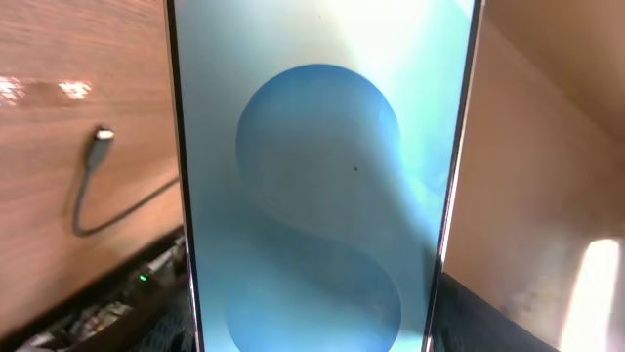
Operator: Tell me the distance from the viewpoint to the surface at x=197, y=82. Reply in plain English.
Robot: Approximately 2.9 inches.
Operator: How much is the distance from the surface at x=582, y=184 to the surface at x=528, y=48? Reply in plain English.
Robot: I get 14.7 inches.
Operator: Estimate depth: the surface at x=528, y=48. Reply in plain English.
Robot: 27.2 inches or so.
Operator: Give the depth of the surface at x=237, y=55 relative to the camera. Reply in plain English.
Robot: I'd estimate 2.8 inches.
Operator: Is the surface at x=82, y=219 nearer to the point the photo was taken from than the surface at x=51, y=164? Reply YES or NO.
Robot: NO.
